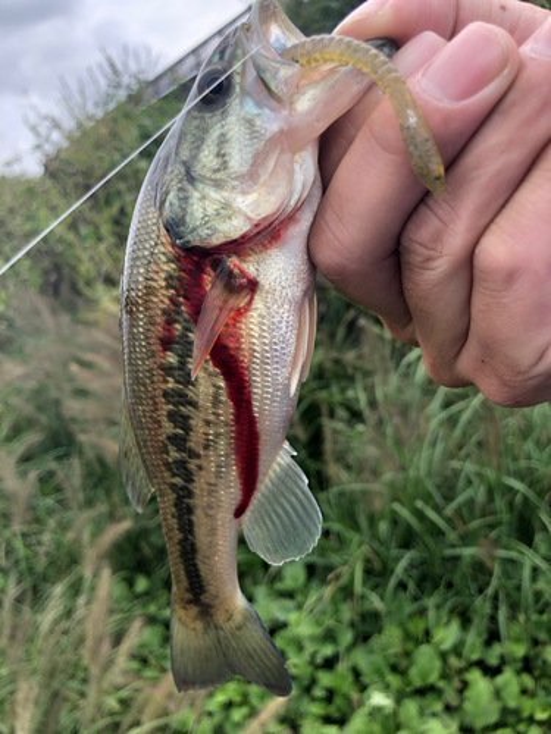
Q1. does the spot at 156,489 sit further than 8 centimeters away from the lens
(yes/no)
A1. yes

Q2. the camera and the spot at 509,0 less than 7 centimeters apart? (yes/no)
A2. no

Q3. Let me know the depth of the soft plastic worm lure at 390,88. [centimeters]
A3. Depth: 12.7 centimeters.

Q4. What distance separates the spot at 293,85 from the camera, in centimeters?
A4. Looks like 14.3 centimeters.

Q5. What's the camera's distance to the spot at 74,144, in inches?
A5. 4.4 inches.

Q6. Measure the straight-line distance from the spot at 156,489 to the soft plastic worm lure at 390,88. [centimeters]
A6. 9.7 centimeters

